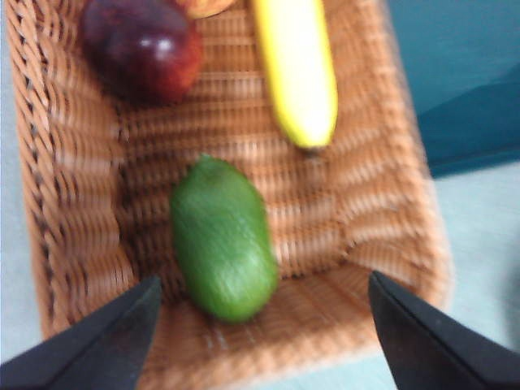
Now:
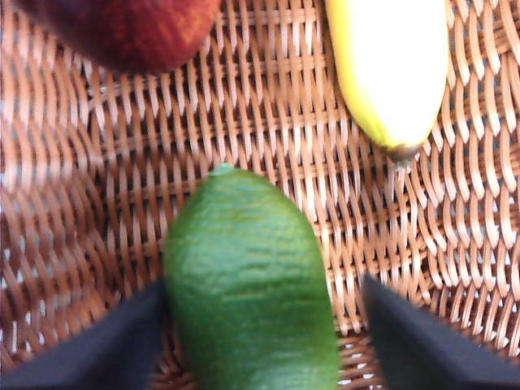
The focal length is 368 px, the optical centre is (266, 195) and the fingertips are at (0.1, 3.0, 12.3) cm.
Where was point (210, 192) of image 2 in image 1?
[199, 169]
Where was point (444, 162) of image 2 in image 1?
[345, 162]
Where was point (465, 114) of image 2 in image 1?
[352, 132]
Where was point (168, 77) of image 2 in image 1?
[169, 110]
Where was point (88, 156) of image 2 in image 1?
[118, 157]
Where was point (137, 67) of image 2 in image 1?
[154, 100]
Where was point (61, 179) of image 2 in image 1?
[103, 169]
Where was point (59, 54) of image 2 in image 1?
[104, 95]
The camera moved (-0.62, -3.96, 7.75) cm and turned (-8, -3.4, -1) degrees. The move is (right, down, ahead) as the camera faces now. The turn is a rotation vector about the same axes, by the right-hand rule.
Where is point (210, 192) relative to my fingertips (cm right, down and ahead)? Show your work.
Same point in image 1: (199, 169)
Lens distortion: small
Corrected for the turn = (199, 169) rotated by (8, 3.4, 1) degrees = (221, 116)
Disparity in y = 116 − 192 = -76 px
Pixels from centre = 116 − 195 = -79 px
Depth = (focal length × move down − pixels from centre × move ahead) ÷ disparity = (368 × (-3.96) − (-79) × 7.75) ÷ (-76) = (-1457.28 − (-612.25)) ÷ (-76) = -845.03 ÷ (-76) = 11.1 cm
Right of the camera = (x − centre x) × depth ÷ focal length = (210 − 266) × 11.1 ÷ 368 = -1.7 cm
Down from the camera = (y − centre y) × depth ÷ focal length = (192 − 195) × 11.1 ÷ 368 = -0.1 cm
From the fingertips = (right, down, depth) − fingertips = (-1.7, -0.1, 11.1) − (0.1, 3.0, 12.3) = (-1.8, -3.1, -1.2) cm
Between the fingers? no
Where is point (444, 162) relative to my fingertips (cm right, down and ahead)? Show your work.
Same point in image 1: (345, 162)
Lens distortion: small
Corrected for the turn = (345, 162) rotated by (8, 3.4, 1) degrees = (371, 110)
Disparity in x = 371 − 444 = -73 px
Pixels from centre = 371 − 266 = 105 px
Depth = (focal length × move right − pixels from centre × move ahead) ÷ disparity = (368 × (-0.62) − 105 × 7.75) ÷ (-73) = (-228.16 − 813.75) ÷ (-73) = -1041.91 ÷ (-73) = 14.3 cm
Right of the camera = (x − centre x) × depth ÷ focal length = (444 − 266) × 14.3 ÷ 368 = 6.9 cm
Down from the camera = (y − centre y) × depth ÷ focal length = (162 − 195) × 14.3 ÷ 368 = -1.3 cm
From the fingertips = (right, down, depth) − fingertips = (6.9, -1.3, 14.3) − (0.1, 3.0, 12.3) = (6.8, -4.3, 2.0) cm
Between the fingers? no
